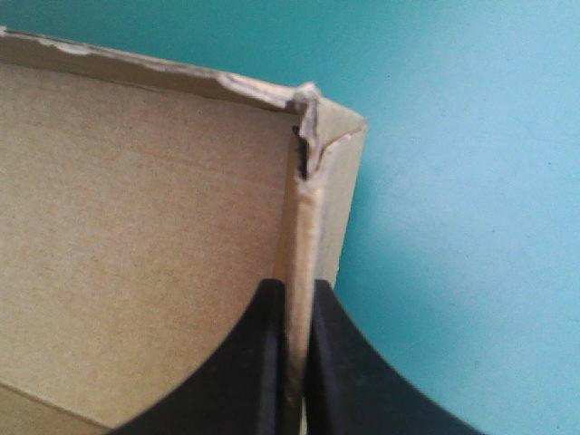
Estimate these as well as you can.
the depth at the spot at pixel [556, 82]? Report lengths in cm.
20.6
the depth at the spot at pixel [298, 31]? Report lengths in cm.
23.5
the depth at the spot at pixel [548, 161]? Report lengths in cm.
20.3
the depth at the spot at pixel [248, 343]? Report lengths in cm.
8.6
the depth at the spot at pixel [178, 24]? Report lengths in cm.
24.9
the depth at the spot at pixel [541, 317]? Report lengths in cm.
19.7
How far is the spot at pixel [484, 215] from where the picture was taken? Report lengths in cm.
20.6
